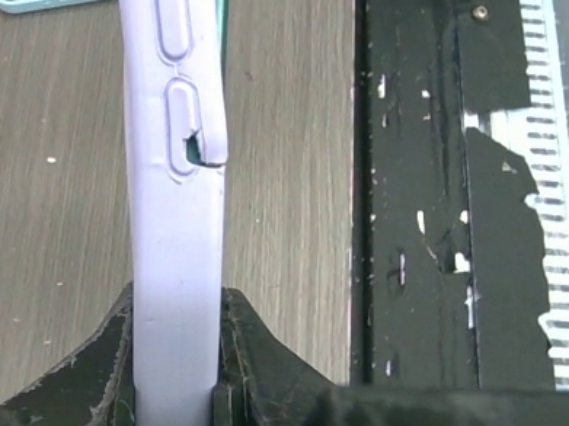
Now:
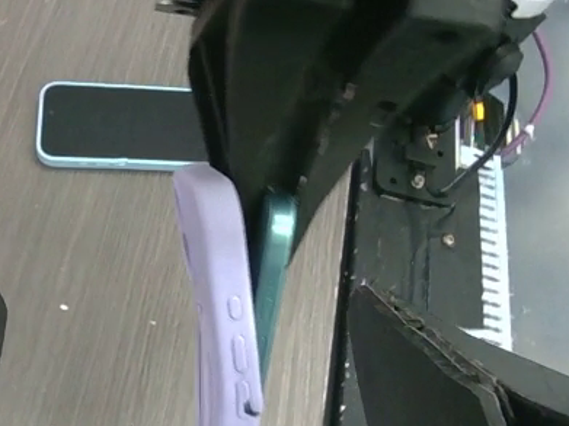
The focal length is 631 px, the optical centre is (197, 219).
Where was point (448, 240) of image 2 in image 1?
[480, 13]
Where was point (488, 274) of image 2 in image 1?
[532, 44]
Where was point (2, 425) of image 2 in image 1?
[6, 288]
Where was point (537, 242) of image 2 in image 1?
out of view
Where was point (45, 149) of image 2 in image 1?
out of view
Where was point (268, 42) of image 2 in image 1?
moved
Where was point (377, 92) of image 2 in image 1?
moved
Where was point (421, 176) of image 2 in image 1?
out of view
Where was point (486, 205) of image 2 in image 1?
out of view
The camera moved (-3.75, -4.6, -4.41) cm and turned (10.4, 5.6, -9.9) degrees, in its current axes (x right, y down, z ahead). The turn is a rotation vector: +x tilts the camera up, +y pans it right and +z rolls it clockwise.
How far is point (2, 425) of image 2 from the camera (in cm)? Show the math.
Same point in image 1: (6, 288)
Lens distortion: small
Without the rotation = (6, 288) rotated by (-10.4, -5.6, 9.9) degrees = (-91, 369)
Disparity in x = -91 - 2 = -93 px
Pixels from centre = -91 - 197 = -288 px
Depth = (focal length × move right - pixels from centre × move ahead) / disparity = (631 × (-3.75) - (-288) × (-4.41)) / (-93) = (-2366.25 - 1270.08) / (-93) = -3636.33 / (-93) = 39.1 cm
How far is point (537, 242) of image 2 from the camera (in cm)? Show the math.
Same point in image 1: out of view, so can't triangulate
Estimated depth ≈ 51.9 cm
